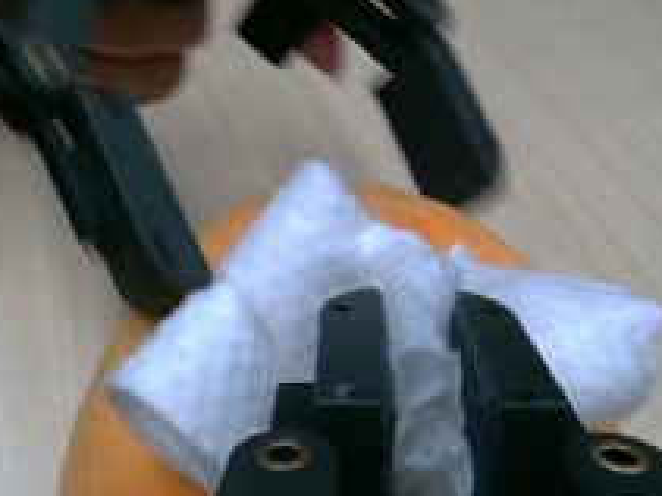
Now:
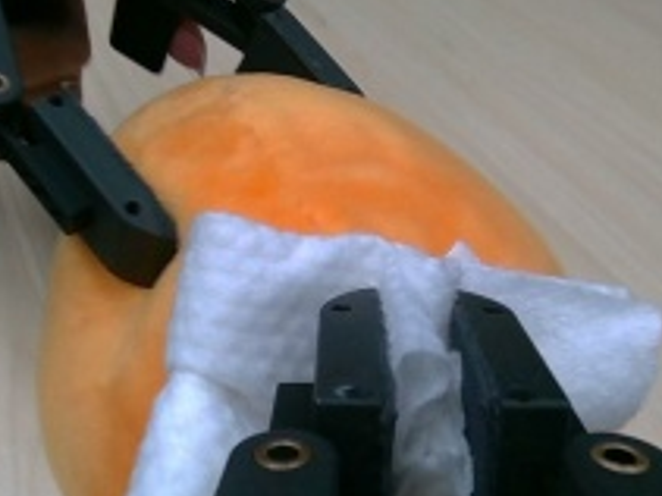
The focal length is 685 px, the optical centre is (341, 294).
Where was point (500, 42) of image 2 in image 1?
[584, 57]
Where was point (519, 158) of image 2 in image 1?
[601, 185]
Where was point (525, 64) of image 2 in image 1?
[609, 85]
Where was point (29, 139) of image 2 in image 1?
moved
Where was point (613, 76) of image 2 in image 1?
out of view
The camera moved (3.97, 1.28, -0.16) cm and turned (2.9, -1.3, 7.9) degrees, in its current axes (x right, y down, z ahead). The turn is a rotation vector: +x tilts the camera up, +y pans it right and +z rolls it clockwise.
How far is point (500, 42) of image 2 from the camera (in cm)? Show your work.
Same point in image 1: (584, 57)
Lens distortion: small
Without the rotation = (584, 57) rotated by (-2.9, 1.3, -7.9) degrees = (565, 62)
Parallax in x = 565 − 500 = 65 px
Pixels from centre = 565 − 341 = 224 px
Depth = (focal length × move right − pixels from centre × move ahead) ÷ parallax = (685 × 3.97 − 224 × (-0.16)) ÷ 65 = (2719.45 − (-35.84)) ÷ 65 = 2755.29 ÷ 65 = 42.4 cm
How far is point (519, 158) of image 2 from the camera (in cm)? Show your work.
Same point in image 1: (601, 185)
Lens distortion: small
Without the rotation = (601, 185) rotated by (-2.9, 1.3, -7.9) degrees = (602, 184)
Parallax in x = 602 − 519 = 83 px
Pixels from centre = 602 − 341 = 261 px
Depth = (focal length × move right − pixels from centre × move ahead) ÷ parallax = (685 × 3.97 − 261 × (-0.16)) ÷ 83 = (2719.45 − (-41.76)) ÷ 83 = 2761.21 ÷ 83 = 33.3 cm
